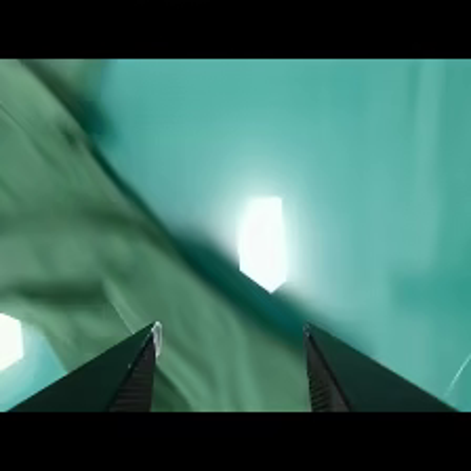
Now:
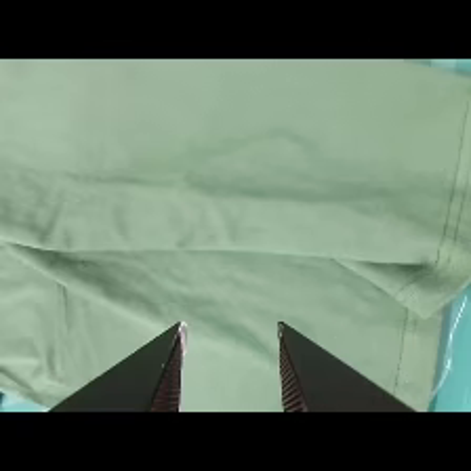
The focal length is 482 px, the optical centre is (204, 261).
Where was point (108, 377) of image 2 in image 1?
on the gripper
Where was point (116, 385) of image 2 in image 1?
on the gripper
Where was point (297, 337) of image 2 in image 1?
on the gripper
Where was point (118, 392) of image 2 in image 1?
on the gripper
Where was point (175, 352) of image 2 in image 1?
on the gripper
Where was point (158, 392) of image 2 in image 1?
on the gripper
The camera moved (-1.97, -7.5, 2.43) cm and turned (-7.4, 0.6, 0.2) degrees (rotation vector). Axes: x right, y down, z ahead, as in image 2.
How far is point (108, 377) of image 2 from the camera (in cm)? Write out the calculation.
In image 1: it moves with the camera, so can't triangulate
Depth ≈ 12.3 cm
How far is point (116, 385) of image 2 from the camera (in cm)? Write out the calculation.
In image 1: it moves with the camera, so can't triangulate
Depth ≈ 11.8 cm
